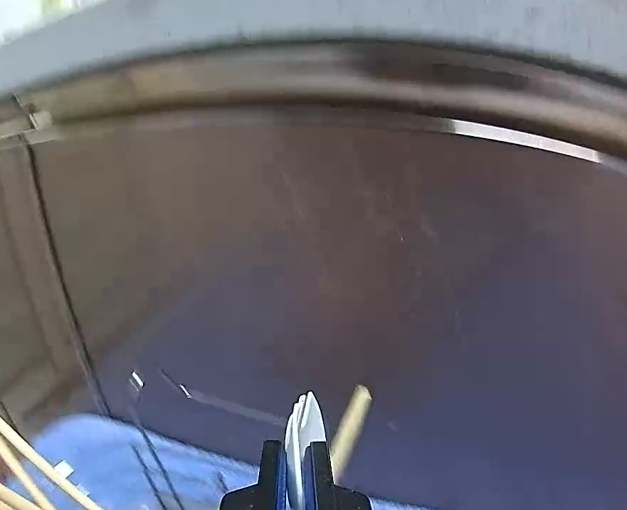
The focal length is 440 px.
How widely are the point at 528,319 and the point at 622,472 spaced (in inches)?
5.33

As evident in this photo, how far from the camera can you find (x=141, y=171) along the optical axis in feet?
0.767

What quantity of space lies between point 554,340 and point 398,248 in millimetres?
90

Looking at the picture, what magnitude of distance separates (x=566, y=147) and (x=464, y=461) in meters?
0.192

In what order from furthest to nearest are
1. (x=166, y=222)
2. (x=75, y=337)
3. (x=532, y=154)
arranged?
1. (x=75, y=337)
2. (x=166, y=222)
3. (x=532, y=154)

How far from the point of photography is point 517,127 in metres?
0.162

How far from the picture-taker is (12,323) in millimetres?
361

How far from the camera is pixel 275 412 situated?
0.911 ft

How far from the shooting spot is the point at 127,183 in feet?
0.791

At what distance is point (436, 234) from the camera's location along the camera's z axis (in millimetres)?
194

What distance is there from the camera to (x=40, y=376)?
0.383 meters

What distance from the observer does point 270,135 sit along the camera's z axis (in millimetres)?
201

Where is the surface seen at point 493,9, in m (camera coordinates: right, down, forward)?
(0.067, -0.097, 0.139)

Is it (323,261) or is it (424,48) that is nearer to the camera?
(424,48)

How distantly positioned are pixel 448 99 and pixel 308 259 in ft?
0.342

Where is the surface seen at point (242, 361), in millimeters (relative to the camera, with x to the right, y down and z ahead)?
(-45, 66, 268)

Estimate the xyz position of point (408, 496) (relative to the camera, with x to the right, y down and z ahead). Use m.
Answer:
(0.070, 0.167, 0.270)

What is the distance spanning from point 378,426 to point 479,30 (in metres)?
0.221

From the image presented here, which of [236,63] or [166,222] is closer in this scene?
[236,63]

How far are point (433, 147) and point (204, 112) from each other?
0.110 metres

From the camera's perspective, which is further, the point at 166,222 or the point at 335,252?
the point at 166,222

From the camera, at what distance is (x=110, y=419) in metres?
0.361

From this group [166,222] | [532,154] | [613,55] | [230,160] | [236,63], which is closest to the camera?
[613,55]
